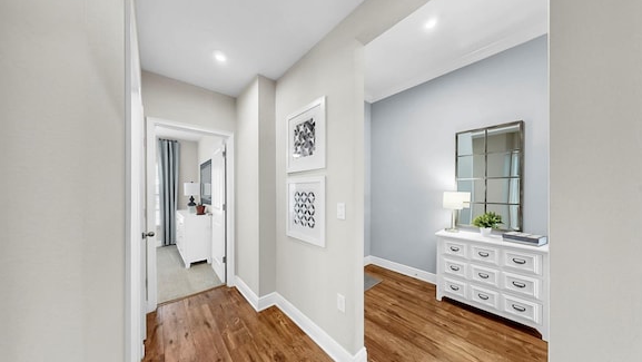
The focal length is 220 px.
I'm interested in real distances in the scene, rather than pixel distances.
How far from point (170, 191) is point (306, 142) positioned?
4.24 meters

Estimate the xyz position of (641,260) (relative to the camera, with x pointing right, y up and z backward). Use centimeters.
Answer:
(75, -19, -53)

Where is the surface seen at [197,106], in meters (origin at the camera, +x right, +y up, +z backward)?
(-1.39, 0.83, -2.54)

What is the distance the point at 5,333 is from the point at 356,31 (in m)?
1.86

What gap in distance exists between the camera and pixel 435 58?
8.51ft

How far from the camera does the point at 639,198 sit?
535mm

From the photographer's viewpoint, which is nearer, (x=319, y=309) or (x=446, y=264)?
(x=319, y=309)

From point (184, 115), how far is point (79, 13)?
226 centimetres

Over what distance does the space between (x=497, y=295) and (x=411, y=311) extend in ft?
2.61

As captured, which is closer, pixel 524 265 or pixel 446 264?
pixel 524 265

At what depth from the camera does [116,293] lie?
66 cm

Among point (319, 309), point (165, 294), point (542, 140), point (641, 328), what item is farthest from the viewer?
point (165, 294)

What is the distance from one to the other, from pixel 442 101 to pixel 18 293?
341cm

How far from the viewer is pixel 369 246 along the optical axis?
3.64m

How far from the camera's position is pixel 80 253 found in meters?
0.43

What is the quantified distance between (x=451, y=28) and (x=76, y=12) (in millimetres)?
2580

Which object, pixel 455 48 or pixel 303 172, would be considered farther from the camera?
pixel 455 48

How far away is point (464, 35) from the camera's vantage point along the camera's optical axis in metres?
2.21

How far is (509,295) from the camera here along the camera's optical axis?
6.58 feet

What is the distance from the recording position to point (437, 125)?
115 inches

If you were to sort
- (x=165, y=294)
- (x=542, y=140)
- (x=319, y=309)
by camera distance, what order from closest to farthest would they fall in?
(x=319, y=309)
(x=542, y=140)
(x=165, y=294)

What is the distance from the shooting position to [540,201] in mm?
2145

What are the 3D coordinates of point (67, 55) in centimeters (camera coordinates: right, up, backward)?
(-45, 22, -40)
